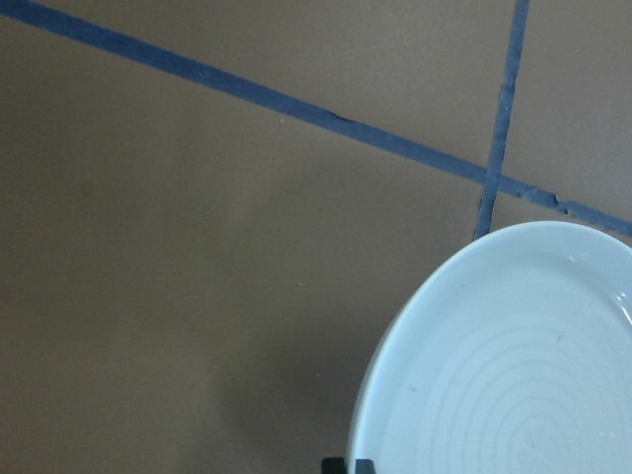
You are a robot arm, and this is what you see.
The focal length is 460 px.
### Camera-to-point [502, 415] range? Use a full sentence.
The picture puts point [502, 415] at a depth of 19.0 centimetres.

### For this image, determine the depth of point [532, 159]. Use a full sentence.
Along the camera's viewing axis, point [532, 159] is 27.9 centimetres out.

### how far away is point [136, 79] from the camera in this shot
Use a full sentence.
Point [136, 79] lies at roughly 20.3 centimetres from the camera.

### Give me the depth of point [252, 367]. Use a full sentence.
Along the camera's viewing axis, point [252, 367] is 21.6 centimetres out.

### Estimate how far point [90, 251] lies from point [158, 223] in the physical scene. Use a full sentence.
Taking depth into account, point [158, 223] and point [90, 251] are 3.0 centimetres apart.

### Point [158, 223] is how far from the camera? Use a full sentence.
Point [158, 223] appears at a camera distance of 20.4 centimetres.

### Judging from the image, how far is point [576, 409] from point [502, 415]? Use a full sentence.
Between point [576, 409] and point [502, 415], the distance is 4.0 centimetres.

### How far away from the viewer does point [576, 409] sit? Use a full sentence.
The depth at point [576, 409] is 20.2 centimetres.

